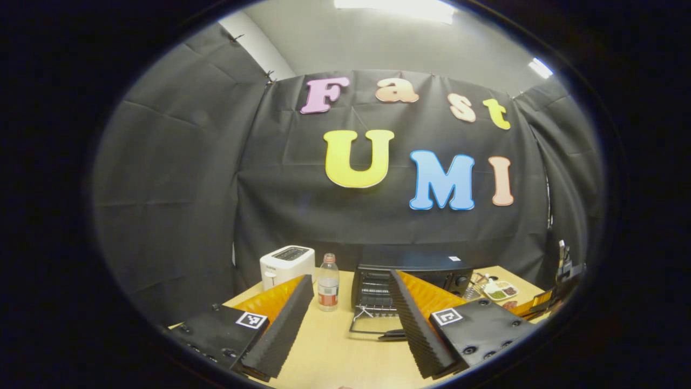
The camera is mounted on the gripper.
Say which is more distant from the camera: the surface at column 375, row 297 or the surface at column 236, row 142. the surface at column 236, row 142
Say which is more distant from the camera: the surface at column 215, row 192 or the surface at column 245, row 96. the surface at column 245, row 96
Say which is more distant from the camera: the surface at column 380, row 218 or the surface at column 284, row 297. the surface at column 380, row 218
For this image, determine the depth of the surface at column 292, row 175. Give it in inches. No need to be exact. ~34 in
